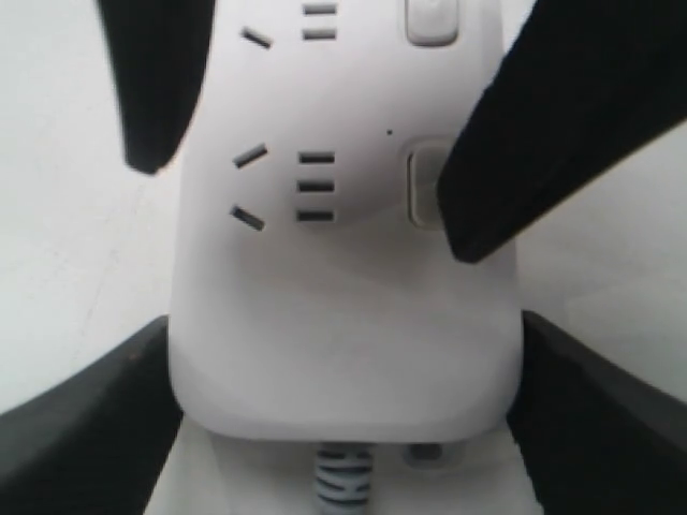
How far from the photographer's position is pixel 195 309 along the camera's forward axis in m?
0.11

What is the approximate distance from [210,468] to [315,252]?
62 millimetres

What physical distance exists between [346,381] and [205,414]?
0.094 feet

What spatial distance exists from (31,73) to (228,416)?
0.12 m

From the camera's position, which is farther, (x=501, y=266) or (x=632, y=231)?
(x=632, y=231)

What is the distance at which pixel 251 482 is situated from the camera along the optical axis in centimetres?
12.7

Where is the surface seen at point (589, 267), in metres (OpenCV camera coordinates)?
(0.062, 0.009, 0.133)

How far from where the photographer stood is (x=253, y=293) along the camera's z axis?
10.7 centimetres

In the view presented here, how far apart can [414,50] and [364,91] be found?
0.048 feet

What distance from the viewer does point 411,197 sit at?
0.360ft

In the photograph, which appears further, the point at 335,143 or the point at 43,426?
the point at 335,143

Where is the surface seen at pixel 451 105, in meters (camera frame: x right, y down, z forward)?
(0.024, -0.028, 0.114)

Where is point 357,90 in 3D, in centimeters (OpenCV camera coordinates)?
(0.4, -3.1, 11.6)

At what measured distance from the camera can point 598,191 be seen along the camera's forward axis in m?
0.14

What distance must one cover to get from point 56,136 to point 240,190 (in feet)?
0.23

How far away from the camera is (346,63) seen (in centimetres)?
11.8

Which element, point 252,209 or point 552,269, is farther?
point 552,269

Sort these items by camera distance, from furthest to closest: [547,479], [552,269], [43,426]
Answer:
[552,269] → [547,479] → [43,426]

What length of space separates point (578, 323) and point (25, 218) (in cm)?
14.7

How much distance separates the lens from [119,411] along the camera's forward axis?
9.2 centimetres

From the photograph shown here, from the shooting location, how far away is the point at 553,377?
99 mm

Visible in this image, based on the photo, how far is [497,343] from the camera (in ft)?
0.33

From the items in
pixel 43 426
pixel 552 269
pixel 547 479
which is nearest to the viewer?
pixel 43 426
